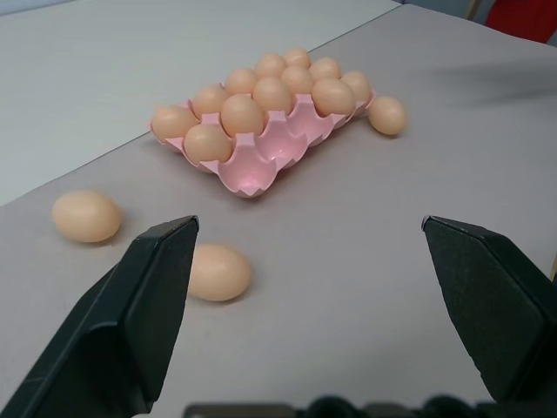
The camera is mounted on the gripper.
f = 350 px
The range from the camera to the point at [243, 262] is 23.2 centimetres.
In the depth comparison of the point at [412, 30] and the point at [229, 219], the closer one is the point at [229, 219].
Between the point at [277, 223] and the point at [157, 282], the more distant from the lens is the point at [277, 223].
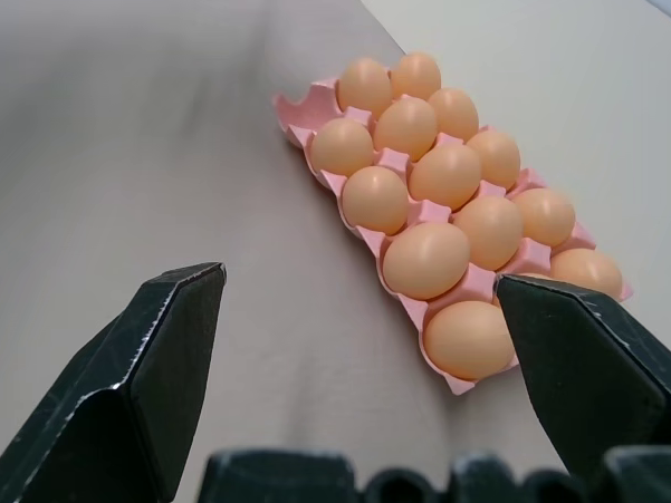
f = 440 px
The range from the camera to the point at [295, 329] is 24.2 centimetres.
In the depth comparison of the point at [502, 290] and the point at [351, 75], the closer one is the point at [502, 290].
Between the point at [93, 341] and the point at [593, 248], the more distant from the lens is the point at [593, 248].
